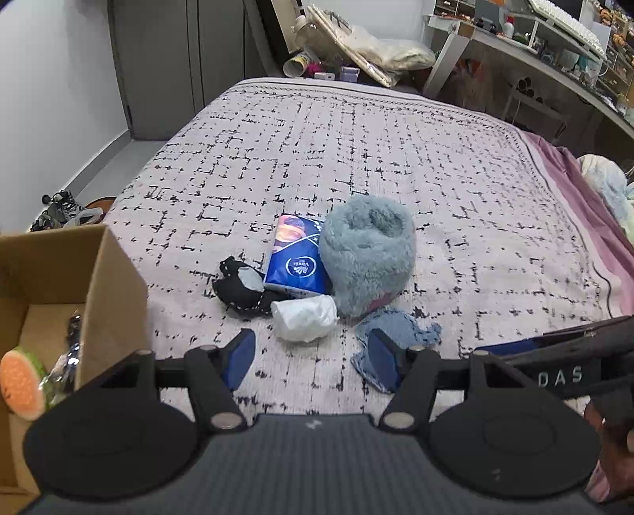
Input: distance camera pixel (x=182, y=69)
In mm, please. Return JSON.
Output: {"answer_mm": 1024}
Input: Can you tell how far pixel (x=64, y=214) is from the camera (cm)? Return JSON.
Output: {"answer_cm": 82.3}
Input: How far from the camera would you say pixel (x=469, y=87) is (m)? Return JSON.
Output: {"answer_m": 0.777}
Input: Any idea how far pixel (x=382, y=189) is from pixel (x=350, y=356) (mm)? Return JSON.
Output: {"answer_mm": 210}
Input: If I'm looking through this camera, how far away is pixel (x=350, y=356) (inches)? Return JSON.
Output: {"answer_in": 8.6}
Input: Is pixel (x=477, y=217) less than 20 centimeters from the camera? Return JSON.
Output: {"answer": false}
